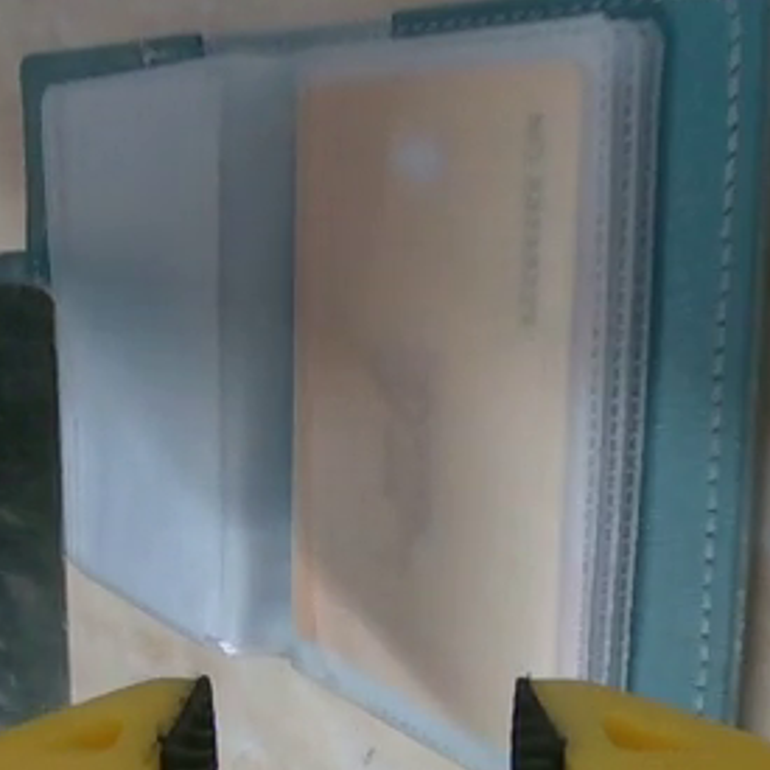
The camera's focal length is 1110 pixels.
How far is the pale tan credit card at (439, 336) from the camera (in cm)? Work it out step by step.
True size ≈ 8.7 cm
Edge pixels: (435, 712), (442, 68)
Size in the image = sqrt((442 - 435)^2 + (712 - 68)^2) = 644 px
Distance = focal length * true size / size in the image = 1110 * 8.7 / 644 = 15.0 cm
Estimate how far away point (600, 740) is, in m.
0.077
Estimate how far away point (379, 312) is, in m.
0.155
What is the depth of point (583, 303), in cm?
12.7
